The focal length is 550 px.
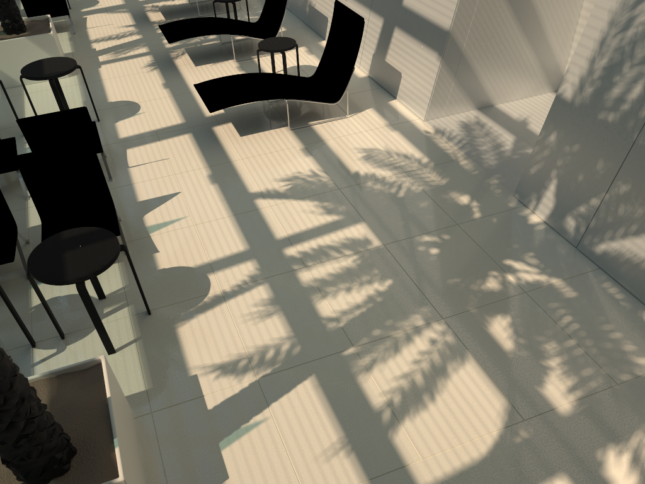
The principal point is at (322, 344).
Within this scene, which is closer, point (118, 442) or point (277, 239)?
point (118, 442)

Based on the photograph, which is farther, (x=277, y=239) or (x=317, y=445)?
(x=277, y=239)

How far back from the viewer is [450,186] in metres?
6.04

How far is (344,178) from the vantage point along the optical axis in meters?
6.25

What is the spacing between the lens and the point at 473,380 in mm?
4168

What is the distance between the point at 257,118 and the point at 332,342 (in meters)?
4.32

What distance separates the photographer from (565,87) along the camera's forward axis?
5073 mm

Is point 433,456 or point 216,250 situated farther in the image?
point 216,250

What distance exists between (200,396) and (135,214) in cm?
274

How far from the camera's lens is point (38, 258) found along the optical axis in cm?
416

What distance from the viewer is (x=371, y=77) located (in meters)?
8.16

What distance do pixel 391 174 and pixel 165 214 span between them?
2560 mm

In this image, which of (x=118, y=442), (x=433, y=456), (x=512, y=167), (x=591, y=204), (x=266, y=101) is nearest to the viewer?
(x=118, y=442)

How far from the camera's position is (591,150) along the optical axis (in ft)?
16.1

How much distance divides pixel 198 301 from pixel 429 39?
4580 millimetres

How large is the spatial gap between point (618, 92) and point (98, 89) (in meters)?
7.16

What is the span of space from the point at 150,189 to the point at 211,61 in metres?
3.89

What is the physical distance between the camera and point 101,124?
295 inches

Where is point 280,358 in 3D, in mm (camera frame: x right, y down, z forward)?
(-336, 112, 4404)

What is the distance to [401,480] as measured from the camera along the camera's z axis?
3.61 metres

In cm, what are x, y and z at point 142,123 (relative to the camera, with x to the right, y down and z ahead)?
(-244, -300, 746)

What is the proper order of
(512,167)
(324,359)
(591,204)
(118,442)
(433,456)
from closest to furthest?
(118,442) → (433,456) → (324,359) → (591,204) → (512,167)

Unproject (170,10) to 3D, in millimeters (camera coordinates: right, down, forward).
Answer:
(-3025, -6636, 10922)
